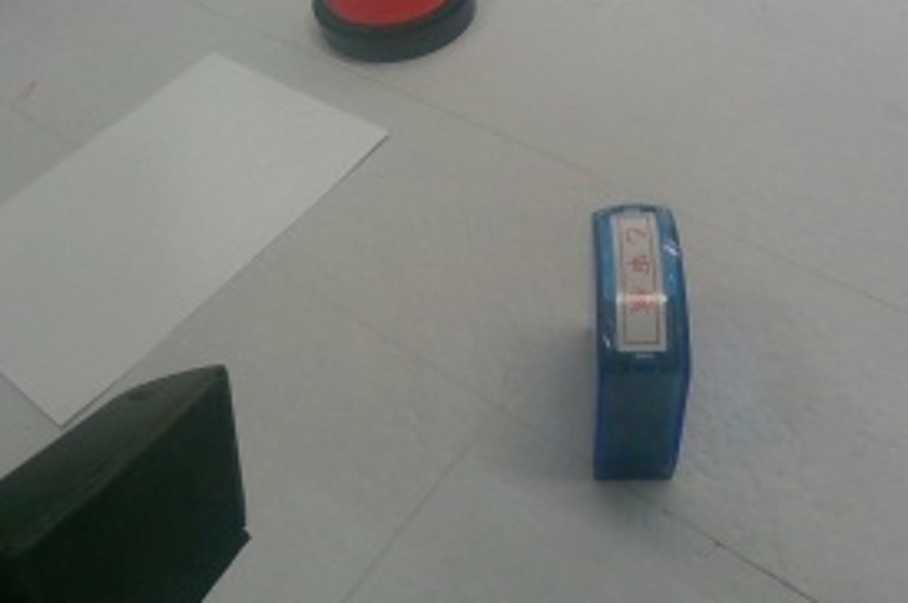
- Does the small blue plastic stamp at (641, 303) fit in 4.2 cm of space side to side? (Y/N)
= Y
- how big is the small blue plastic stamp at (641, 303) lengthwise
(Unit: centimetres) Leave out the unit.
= 6.9
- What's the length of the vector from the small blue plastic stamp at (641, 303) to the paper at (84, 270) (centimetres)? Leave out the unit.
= 20.4
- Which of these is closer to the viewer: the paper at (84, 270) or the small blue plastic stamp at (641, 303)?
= small blue plastic stamp
